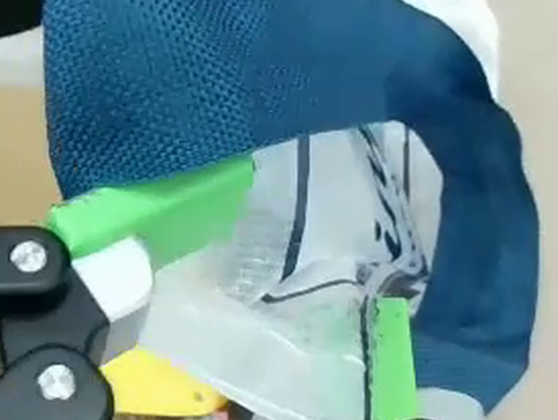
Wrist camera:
1. How far away does the spot at pixel (343, 402) sit from the point where this was shot?
The camera is 11.7 cm from the spot at pixel (343, 402).
2. Give the 3D distance separating the spot at pixel (343, 402) and the spot at pixel (25, 418).
Approximately 5.2 cm.
3. Along the viewing direction, how far away is the spot at pixel (106, 188)?
It's about 11.5 cm away.
4. What's the length of the vector from the spot at pixel (106, 188) to the spot at pixel (163, 166)?
roughly 1.0 cm
5. Looking at this photo, what's the depth of the spot at pixel (68, 253)?
Approximately 10.6 cm.
6. Say which is more distant from the camera: the spot at pixel (25, 418) or the spot at pixel (225, 113).
That would be the spot at pixel (225, 113).
7. Let me know the depth of the spot at pixel (385, 337).
It's about 12.5 cm away.
8. Quick one: depth of the spot at pixel (163, 166)?
Estimated at 11.6 cm.
